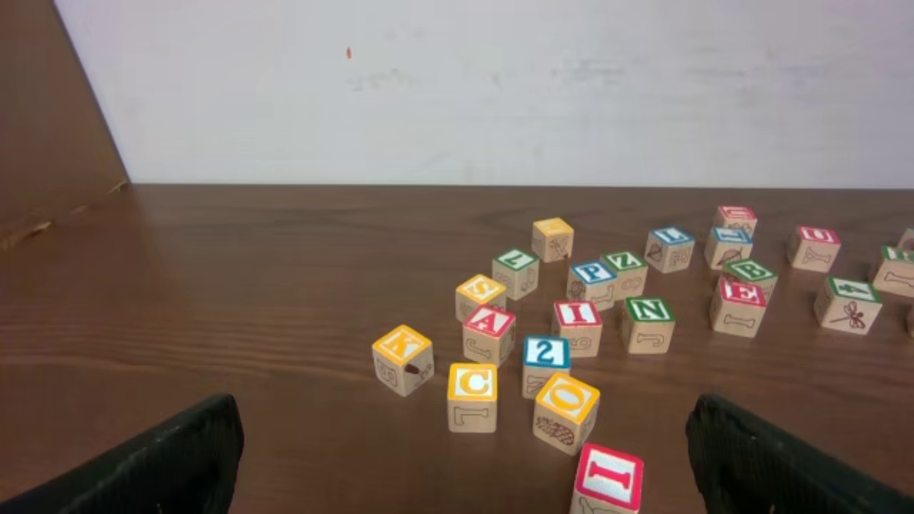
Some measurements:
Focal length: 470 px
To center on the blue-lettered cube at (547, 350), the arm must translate right.
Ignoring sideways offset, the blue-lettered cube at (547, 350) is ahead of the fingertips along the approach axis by 17 cm.
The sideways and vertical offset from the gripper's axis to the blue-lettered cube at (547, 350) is 6 cm to the right and 12 cm down.
